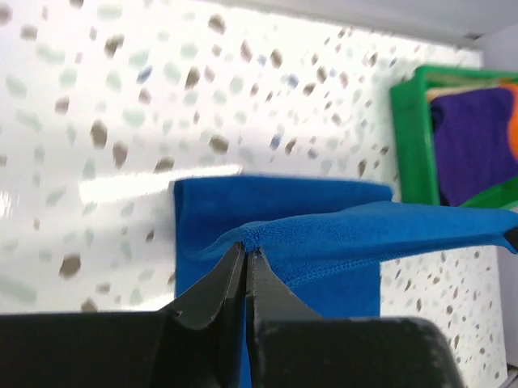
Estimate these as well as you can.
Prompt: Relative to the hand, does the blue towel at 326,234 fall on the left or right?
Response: right

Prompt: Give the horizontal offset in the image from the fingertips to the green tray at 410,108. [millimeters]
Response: right: 218 millimeters

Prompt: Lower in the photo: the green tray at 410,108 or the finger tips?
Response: the finger tips

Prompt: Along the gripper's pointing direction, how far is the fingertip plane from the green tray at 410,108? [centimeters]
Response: 30.6 centimeters

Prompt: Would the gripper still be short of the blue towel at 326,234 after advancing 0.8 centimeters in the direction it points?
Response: yes

